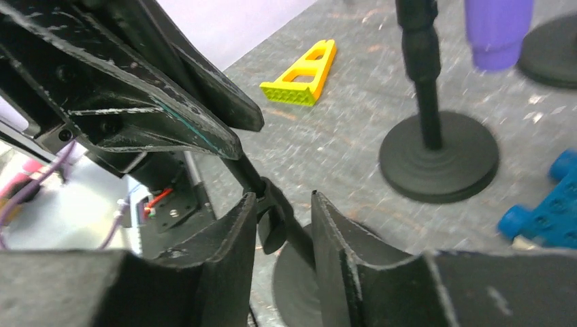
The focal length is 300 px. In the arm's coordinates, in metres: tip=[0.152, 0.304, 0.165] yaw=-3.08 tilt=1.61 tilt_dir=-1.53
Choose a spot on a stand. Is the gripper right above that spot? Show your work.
Stand: at (548, 60)
Where the gripper would land: (283, 197)
Error right in the image ≈ 0.227 m
Error up in the image ≈ 0.185 m
Image right, in the arm's axes = (cos(yaw), sin(yaw)) = (cos(-3.08), sin(-3.08)) = (-0.998, -0.062)
Image up, in the arm's axes = (-sin(yaw), cos(yaw)) = (0.062, -0.998)
Move = error right × image right + error up × image up = 0.227 × (-0.998, -0.062) + 0.185 × (0.062, -0.998) = (-0.215, -0.199) m
Goal = tip + move = (0.152, 0.304) + (-0.215, -0.199) = (-0.063, 0.105) m
Length of the move = √((-0.215)² + (-0.199)²) = 0.293 m
Lined up (within 0.02 m)? 0.293 ≥ 0.02, so no
